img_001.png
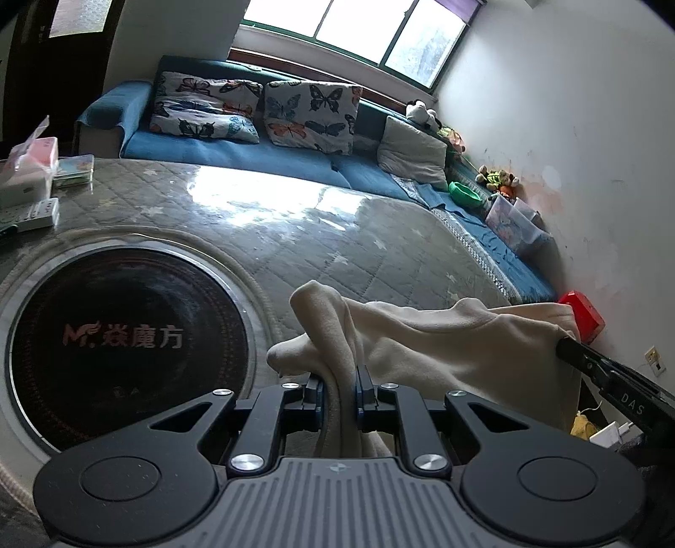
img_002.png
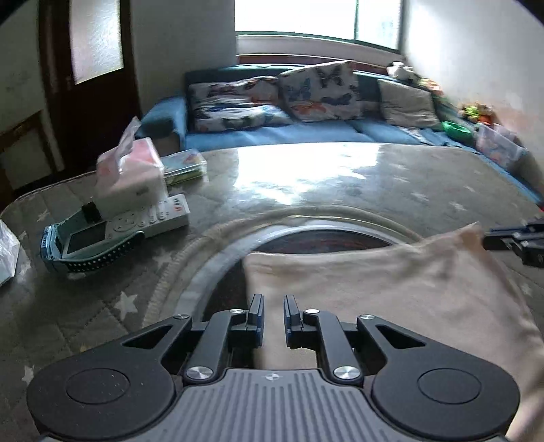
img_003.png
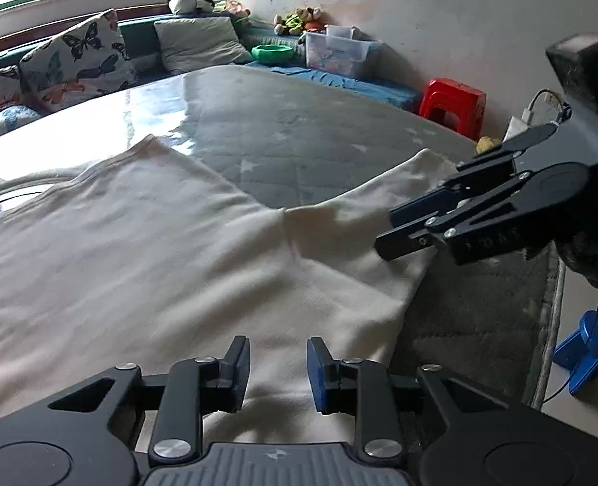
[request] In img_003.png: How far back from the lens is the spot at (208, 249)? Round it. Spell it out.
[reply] Twenty-four centimetres.
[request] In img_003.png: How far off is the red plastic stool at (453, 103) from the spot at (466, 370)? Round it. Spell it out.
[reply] One hundred eighty centimetres.
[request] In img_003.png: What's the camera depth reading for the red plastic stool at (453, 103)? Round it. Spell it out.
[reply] One hundred sixty-four centimetres.
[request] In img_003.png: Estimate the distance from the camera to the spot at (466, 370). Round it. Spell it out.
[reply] Eighteen centimetres.
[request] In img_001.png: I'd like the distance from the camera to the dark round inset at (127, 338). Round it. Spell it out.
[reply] Twenty-two centimetres.
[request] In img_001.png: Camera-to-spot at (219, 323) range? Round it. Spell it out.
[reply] Twenty-seven centimetres.
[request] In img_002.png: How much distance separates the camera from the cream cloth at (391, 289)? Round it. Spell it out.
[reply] Twenty centimetres.
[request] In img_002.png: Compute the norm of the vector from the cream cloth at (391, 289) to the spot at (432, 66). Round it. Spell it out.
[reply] Two hundred ninety-six centimetres.
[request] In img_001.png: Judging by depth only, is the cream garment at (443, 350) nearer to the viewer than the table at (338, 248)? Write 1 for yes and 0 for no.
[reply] 1
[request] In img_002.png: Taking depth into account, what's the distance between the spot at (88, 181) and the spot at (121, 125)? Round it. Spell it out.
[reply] One hundred eighty-two centimetres.
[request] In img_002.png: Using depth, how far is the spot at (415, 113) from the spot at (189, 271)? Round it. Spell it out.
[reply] Two hundred twenty-six centimetres.
